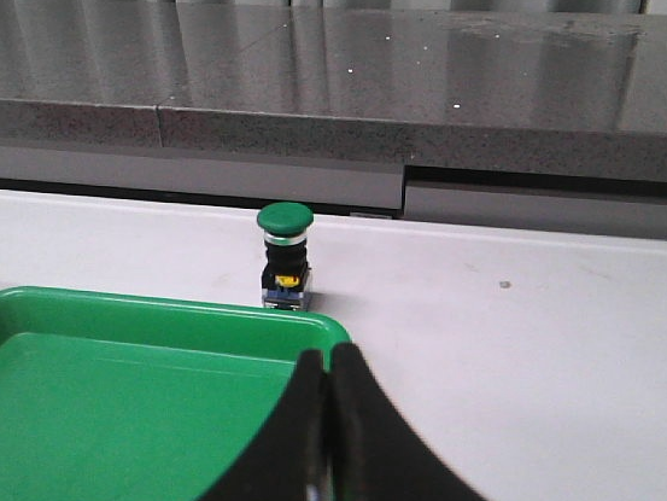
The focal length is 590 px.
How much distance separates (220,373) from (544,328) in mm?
222

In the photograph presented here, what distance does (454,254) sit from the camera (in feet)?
1.643

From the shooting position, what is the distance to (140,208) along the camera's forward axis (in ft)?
1.879

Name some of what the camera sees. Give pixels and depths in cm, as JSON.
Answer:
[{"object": "green button", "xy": [285, 255], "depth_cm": 39.7}, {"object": "green tray", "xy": [123, 413], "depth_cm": 34.4}]

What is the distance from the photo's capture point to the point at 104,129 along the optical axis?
54.5 cm

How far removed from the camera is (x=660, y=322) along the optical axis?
425 mm

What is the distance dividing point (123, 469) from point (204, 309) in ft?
0.359

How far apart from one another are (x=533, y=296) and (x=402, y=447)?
0.396 meters

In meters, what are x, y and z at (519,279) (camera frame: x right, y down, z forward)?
(0.145, 0.022, 0.469)

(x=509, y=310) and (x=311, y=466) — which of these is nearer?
(x=311, y=466)

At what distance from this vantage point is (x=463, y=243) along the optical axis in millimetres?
517

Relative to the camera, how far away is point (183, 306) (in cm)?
39.0

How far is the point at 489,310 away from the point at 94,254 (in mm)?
323

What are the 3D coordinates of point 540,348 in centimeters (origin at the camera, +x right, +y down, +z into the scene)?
(13.7, 6.4, 39.9)

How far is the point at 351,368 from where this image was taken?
10.2 centimetres

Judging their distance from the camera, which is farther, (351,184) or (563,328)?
(351,184)

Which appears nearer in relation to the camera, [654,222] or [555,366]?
[555,366]

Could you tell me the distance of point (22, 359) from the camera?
0.384 m
